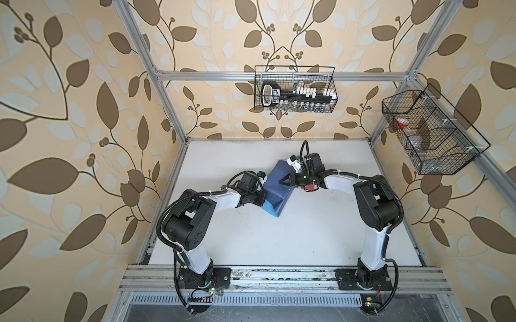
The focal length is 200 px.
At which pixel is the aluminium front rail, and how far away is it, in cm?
(301, 276), 76.2 cm
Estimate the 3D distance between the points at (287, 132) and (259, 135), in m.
0.175
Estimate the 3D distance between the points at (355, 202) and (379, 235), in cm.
10.8
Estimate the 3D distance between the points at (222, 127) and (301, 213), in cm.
67.4
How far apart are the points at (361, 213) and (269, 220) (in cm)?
45.8
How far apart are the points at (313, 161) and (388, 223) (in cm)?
34.3
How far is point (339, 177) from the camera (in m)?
0.674
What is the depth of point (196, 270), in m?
0.614
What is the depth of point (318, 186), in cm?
76.2
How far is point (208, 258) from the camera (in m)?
0.653
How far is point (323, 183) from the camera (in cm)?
74.4
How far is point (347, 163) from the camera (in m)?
1.112
